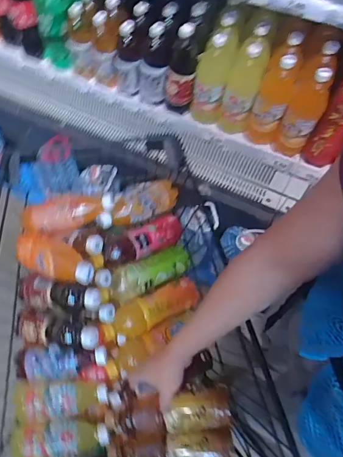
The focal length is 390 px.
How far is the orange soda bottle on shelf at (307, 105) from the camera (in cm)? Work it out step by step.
Opposite edges: (325, 65), (289, 156)
Physical size ≈ 26.5 cm
Size in pixels = √((325 − 289)² + (156 − 65)²) = 98 px
Distance from the camera = focal length × physical size ÷ size in pixels = 390 × 26.5 ÷ 98 = 105.5 cm
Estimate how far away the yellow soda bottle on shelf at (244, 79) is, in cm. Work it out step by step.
Opposite edges: (261, 39), (225, 132)
Physical size ≈ 27.6 cm
Size in pixels = √((261 − 225)² + (132 − 39)²) = 100 px
Distance from the camera = focal length × physical size ÷ size in pixels = 390 × 27.6 ÷ 100 = 107.6 cm
